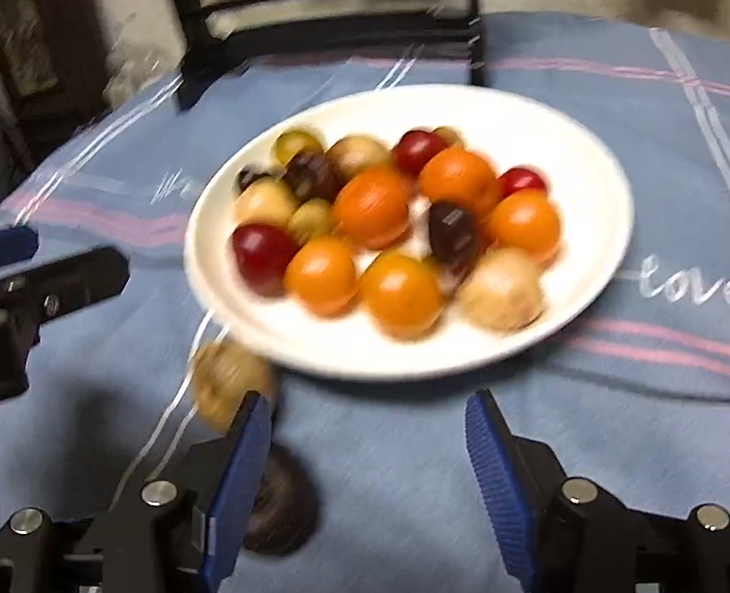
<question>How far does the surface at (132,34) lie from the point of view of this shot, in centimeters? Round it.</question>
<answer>130</answer>
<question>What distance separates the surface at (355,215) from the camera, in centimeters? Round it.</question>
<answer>25</answer>
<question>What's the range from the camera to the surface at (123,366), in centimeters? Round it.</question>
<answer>24</answer>
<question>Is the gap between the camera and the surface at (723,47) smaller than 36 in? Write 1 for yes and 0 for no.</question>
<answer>1</answer>
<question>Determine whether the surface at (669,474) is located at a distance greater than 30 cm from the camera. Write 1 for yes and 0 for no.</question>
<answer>0</answer>
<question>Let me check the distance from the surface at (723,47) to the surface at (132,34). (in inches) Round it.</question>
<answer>65</answer>
